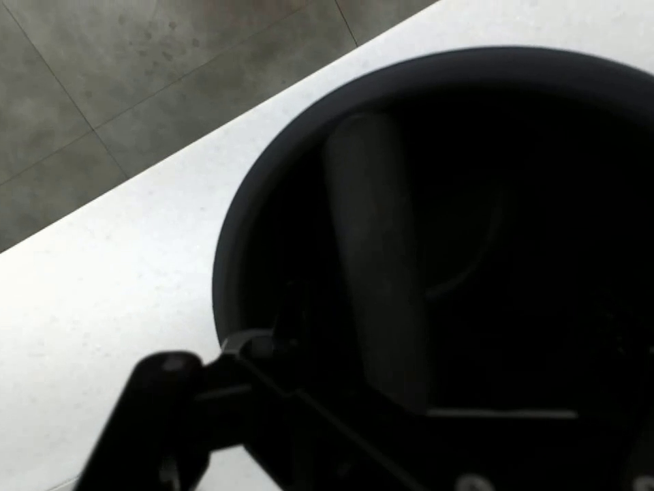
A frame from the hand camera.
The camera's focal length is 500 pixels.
Q1. depth from camera for the spot at (332, 56)
Tell me briefly.
A1. It's about 42.0 inches away.

Q2. depth from camera for the spot at (111, 99)
Tell me briefly.
A2. It's about 43.6 inches away.

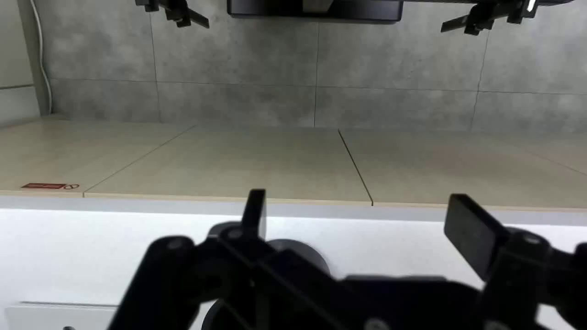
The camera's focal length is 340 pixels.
Q3. depth from camera for the spot at (301, 24)
Tell me briefly.
A3. It's about 46.1 inches away.

Q4. depth from camera for the spot at (125, 20)
Tell me briefly.
A4. It's about 47.0 inches away.

